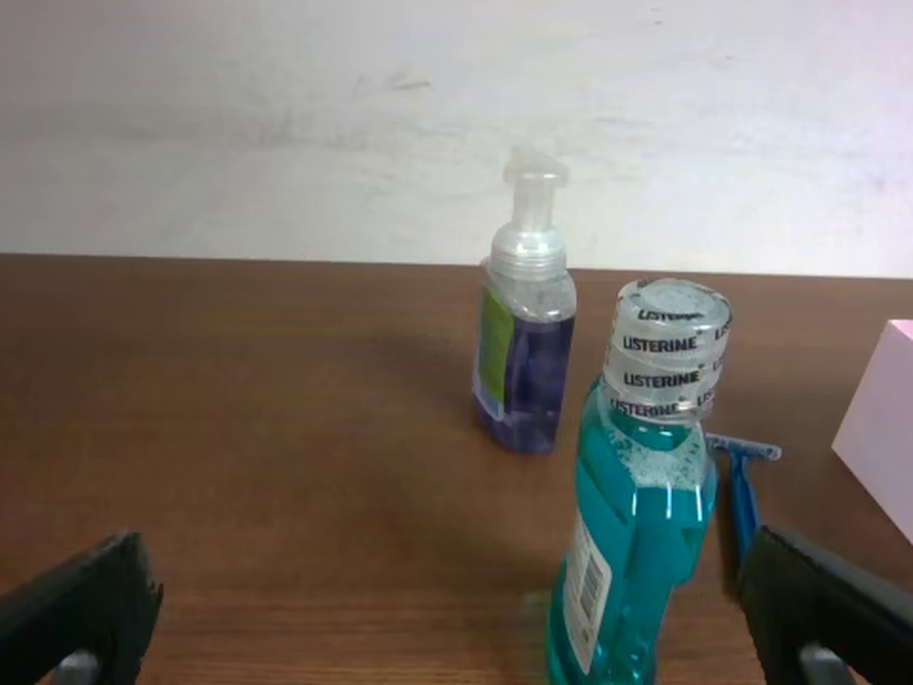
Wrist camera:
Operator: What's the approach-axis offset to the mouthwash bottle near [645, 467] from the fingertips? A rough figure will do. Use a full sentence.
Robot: Along the tool axis, the mouthwash bottle near [645, 467] sits beyond the tool tip by 7 cm.
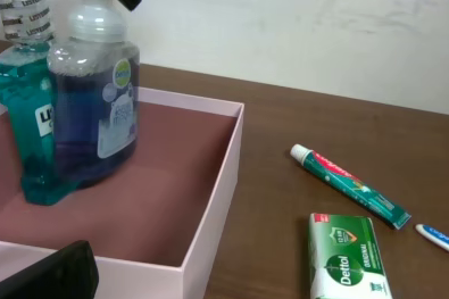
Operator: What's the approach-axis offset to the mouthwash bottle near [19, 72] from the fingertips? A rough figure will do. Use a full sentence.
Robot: Along the tool axis, the mouthwash bottle near [19, 72] sits beyond the tool tip by 18 cm.
